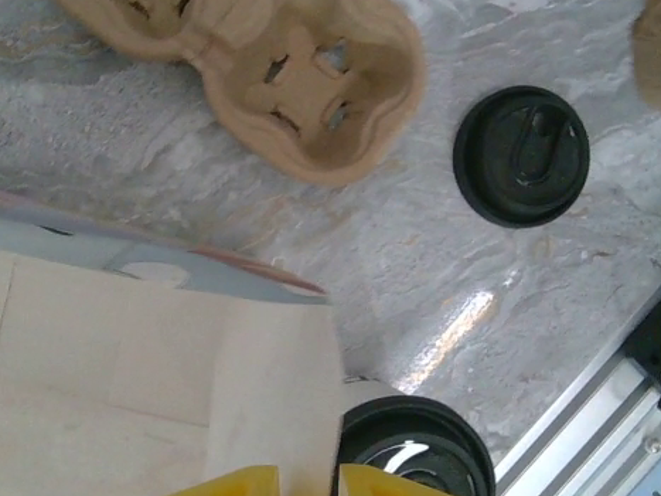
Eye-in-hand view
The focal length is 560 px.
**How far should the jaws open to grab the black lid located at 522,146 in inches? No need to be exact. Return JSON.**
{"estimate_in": 3}

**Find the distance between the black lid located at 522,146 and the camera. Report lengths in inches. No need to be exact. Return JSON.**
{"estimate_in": 13}

